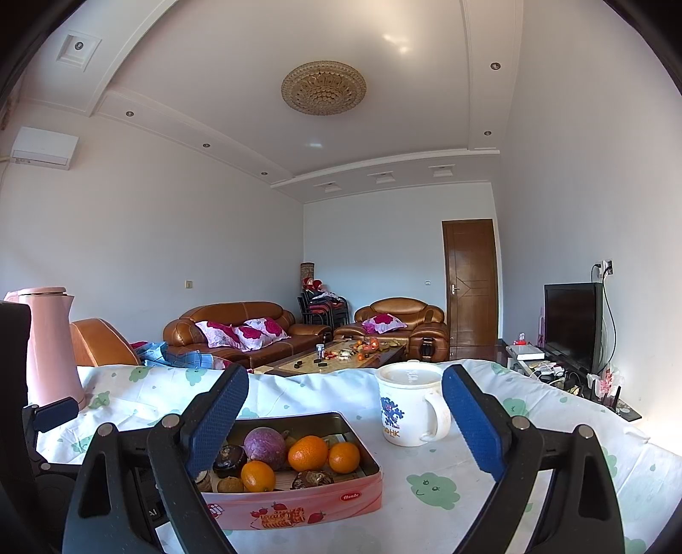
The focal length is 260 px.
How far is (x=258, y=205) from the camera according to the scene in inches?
152.70

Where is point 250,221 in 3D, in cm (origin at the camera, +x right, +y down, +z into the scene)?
(-142.0, -109.7, 372.3)

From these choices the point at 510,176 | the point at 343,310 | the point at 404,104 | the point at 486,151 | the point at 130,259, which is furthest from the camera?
the point at 343,310

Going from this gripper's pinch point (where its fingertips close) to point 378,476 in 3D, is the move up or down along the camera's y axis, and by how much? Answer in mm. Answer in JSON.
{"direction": "down", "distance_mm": 123}

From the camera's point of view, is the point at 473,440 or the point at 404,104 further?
the point at 404,104

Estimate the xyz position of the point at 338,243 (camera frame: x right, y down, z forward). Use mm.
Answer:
(-105, -934, 4788)

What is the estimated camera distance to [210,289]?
3004 millimetres

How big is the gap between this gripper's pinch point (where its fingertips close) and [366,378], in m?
0.32

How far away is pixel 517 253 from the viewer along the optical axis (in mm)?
2834

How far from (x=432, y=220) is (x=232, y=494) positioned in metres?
4.59

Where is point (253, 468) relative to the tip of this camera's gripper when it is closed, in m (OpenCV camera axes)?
(-0.088, 0.133, 0.072)

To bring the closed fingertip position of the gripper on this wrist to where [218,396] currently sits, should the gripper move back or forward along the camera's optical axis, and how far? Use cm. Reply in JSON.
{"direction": "back", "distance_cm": 4.6}

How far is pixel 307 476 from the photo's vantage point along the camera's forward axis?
0.685 feet

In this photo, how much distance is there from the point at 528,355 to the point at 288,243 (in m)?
4.09

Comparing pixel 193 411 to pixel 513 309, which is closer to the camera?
pixel 193 411

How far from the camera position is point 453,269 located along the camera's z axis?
4.09 m

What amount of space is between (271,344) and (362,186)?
10.121ft

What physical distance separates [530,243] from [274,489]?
9.962 feet

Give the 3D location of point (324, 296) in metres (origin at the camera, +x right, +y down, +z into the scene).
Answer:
(-0.331, 0.052, 4.394)

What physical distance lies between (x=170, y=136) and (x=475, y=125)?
11.855ft

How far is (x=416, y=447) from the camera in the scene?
0.29 metres

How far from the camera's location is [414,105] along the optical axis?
2.18 metres

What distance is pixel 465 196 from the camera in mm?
3987

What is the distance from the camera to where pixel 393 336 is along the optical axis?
3.24 m

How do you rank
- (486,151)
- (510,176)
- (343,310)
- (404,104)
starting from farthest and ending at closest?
(343,310), (486,151), (510,176), (404,104)

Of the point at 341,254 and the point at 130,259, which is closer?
the point at 130,259

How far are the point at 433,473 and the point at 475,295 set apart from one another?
4.27 m
